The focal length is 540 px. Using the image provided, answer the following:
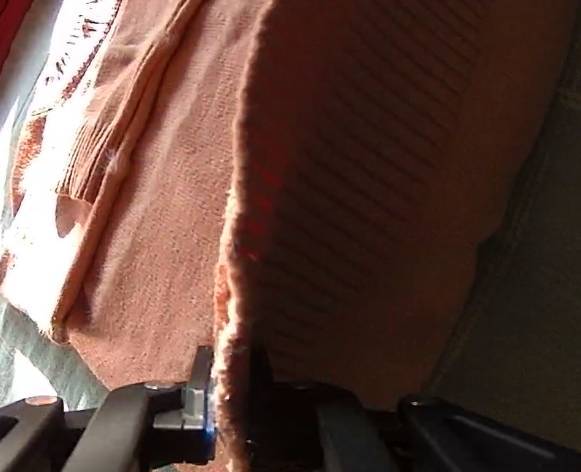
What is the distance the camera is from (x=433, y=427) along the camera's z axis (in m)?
0.08

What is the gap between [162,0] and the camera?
369mm

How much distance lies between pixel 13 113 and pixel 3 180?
0.08 m

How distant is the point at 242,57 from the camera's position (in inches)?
12.08

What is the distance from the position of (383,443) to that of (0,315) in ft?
1.53

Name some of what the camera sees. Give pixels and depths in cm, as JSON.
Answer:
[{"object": "salmon-pink knit sweater", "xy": [178, 191], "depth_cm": 30.7}]

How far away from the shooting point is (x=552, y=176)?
192 millimetres

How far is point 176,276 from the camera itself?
0.30 m

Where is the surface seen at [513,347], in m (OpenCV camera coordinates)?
(0.083, 0.041, 0.186)

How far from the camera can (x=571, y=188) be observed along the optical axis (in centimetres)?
18.6

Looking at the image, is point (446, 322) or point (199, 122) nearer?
point (446, 322)

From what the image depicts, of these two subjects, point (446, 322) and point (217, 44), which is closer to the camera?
point (446, 322)

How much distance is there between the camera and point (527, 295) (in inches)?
7.38

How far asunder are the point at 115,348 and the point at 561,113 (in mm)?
273

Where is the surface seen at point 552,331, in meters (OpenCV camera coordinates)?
(0.095, 0.034, 0.179)

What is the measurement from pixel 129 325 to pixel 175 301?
0.140ft

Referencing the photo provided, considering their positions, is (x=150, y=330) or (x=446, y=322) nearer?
(x=446, y=322)

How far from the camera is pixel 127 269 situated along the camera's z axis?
320 mm
